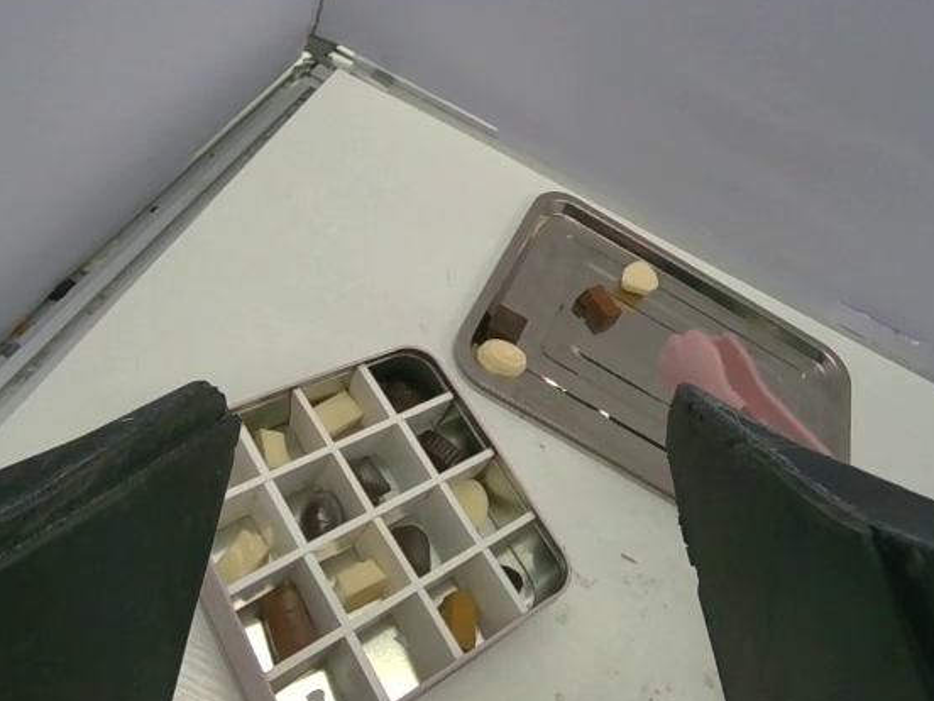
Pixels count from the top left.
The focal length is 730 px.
[request] which way to nudge the arm for the dark chocolate at (410,535), left or right
[reply] Left, that's it.
[request] Along the gripper's forward direction, how far do the fingertips have left to the metal tray at (344,674)? A rough figure will do.
[reply] The metal tray at (344,674) is 1 cm ahead.
[request] Which way to the metal tray at (344,674) from the tool tip, left or right?
[reply] The metal tray at (344,674)? left.
[request] Give me the depth of the dark chocolate at (410,535). A rough figure will do.
[reply] 43 cm, roughly.
